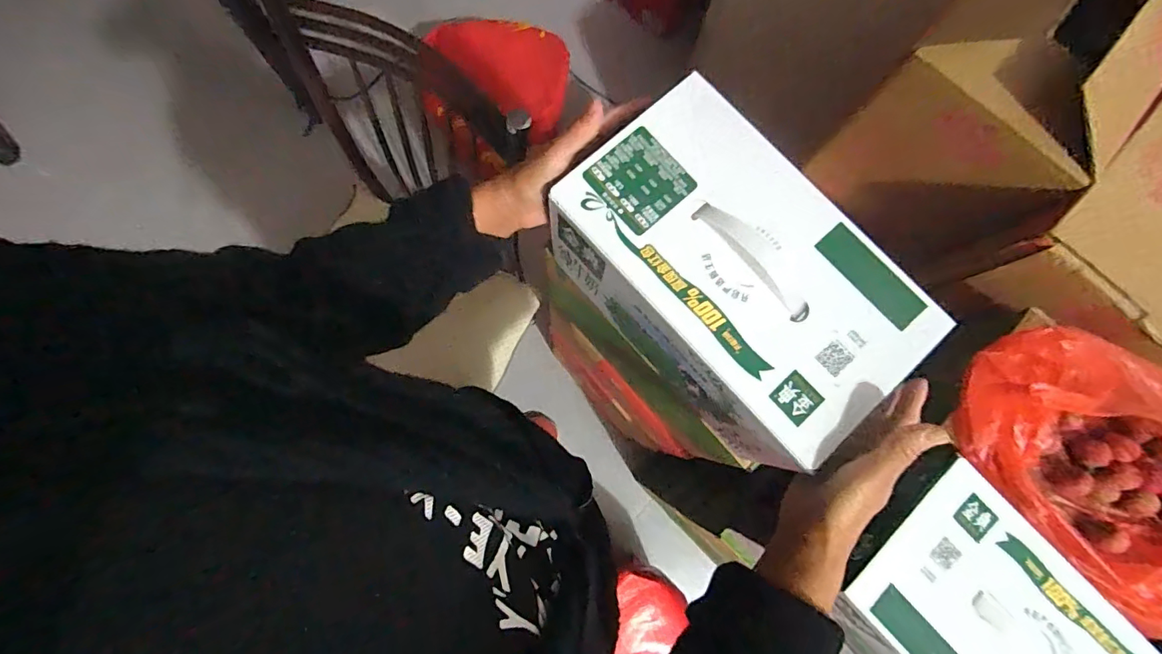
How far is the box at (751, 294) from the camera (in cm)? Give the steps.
Edges: (591, 152), (865, 418)
Actual size ≈ 32.7 cm
Size in pixels = √((865 − 591)² + (418 − 152)²) = 382 px
Focal length ≈ 490 px
Distance = focal length × actual size ÷ size in pixels = 490 × 32.7 ÷ 382 = 41.9 cm
